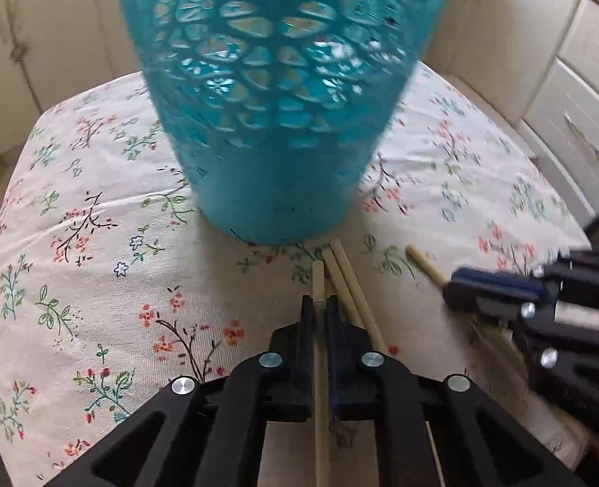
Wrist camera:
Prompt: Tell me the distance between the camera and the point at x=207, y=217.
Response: about 14.7cm

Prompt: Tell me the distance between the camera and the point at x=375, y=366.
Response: about 7.3cm

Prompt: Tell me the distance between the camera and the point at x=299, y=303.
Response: about 13.1cm

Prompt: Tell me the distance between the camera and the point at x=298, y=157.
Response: about 8.8cm

